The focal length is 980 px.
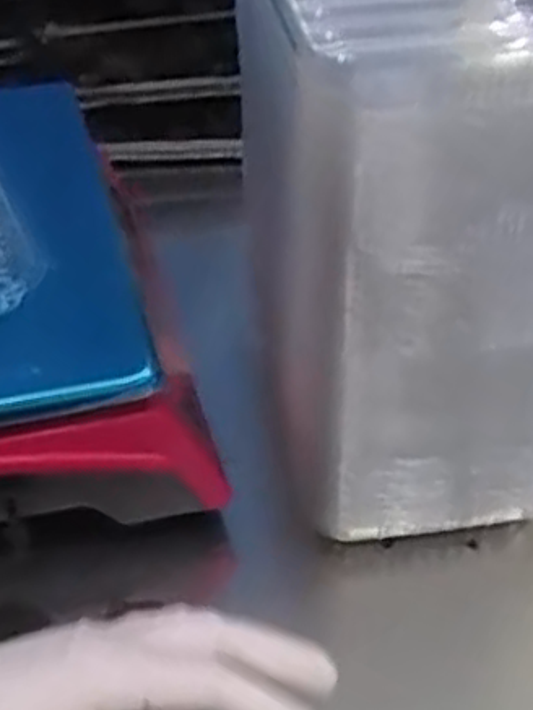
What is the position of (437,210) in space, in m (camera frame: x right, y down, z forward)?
(0.062, -0.052, 0.358)

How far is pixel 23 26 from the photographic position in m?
0.842

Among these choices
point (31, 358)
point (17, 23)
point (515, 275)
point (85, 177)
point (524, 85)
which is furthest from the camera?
point (17, 23)

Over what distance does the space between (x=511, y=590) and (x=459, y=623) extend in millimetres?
34

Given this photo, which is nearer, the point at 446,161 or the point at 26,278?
the point at 446,161

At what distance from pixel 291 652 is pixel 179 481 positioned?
0.418 ft

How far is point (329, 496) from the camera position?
442 mm

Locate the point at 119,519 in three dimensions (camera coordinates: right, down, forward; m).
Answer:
(-0.069, 0.077, 0.454)

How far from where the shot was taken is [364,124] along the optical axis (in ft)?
1.116

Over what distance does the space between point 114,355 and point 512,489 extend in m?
0.189

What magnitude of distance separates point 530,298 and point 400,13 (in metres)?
0.130

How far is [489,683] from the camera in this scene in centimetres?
41.6

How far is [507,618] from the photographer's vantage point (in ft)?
1.454

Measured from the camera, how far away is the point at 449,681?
0.419 metres

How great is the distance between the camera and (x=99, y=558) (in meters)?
0.451

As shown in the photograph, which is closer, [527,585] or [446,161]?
[446,161]

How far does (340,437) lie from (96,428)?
10.5 centimetres

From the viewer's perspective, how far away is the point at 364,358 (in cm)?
40.0

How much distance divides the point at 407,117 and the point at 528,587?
0.237 m

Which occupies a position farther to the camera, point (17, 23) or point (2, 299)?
point (17, 23)

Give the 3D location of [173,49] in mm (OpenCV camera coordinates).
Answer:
(-71, -234, 787)

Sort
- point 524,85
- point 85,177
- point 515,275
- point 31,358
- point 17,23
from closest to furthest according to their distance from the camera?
1. point 524,85
2. point 515,275
3. point 31,358
4. point 85,177
5. point 17,23

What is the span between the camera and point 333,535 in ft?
1.480
